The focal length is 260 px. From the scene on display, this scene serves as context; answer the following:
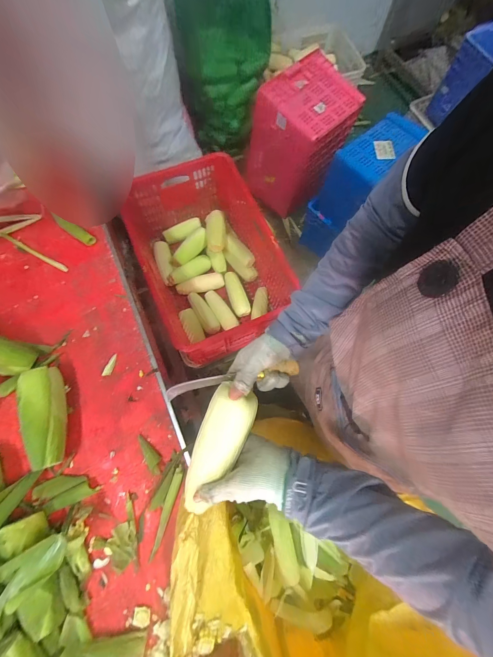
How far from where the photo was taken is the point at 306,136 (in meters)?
1.005

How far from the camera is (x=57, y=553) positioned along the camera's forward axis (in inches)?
16.28

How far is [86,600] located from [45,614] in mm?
61

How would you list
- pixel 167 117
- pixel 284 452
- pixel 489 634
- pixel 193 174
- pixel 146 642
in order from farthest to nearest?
pixel 167 117
pixel 193 174
pixel 146 642
pixel 284 452
pixel 489 634

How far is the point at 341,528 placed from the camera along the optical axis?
274 millimetres

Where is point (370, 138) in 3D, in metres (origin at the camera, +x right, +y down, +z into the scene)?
(0.461, -0.705, 0.952)

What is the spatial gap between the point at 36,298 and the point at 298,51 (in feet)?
5.456

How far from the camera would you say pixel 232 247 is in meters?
0.958

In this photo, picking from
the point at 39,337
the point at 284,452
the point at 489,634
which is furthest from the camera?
the point at 39,337

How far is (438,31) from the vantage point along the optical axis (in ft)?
4.563

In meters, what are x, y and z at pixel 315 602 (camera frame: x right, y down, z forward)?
(0.185, 0.739, 0.689)

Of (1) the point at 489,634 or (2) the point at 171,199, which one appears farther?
(2) the point at 171,199

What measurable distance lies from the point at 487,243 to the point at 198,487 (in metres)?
0.404

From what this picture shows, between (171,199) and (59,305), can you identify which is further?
(171,199)

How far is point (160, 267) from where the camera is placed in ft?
3.353

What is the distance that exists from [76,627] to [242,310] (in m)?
0.854

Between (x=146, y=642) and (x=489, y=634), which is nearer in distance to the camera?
(x=489, y=634)

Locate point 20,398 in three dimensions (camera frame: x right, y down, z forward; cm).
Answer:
(-43.3, 13.4, 49.1)

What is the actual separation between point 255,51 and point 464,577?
73.74 inches

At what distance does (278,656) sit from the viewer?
1.790 ft

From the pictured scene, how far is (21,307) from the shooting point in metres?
0.611

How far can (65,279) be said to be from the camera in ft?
2.074

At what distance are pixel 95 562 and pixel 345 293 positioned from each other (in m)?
0.647
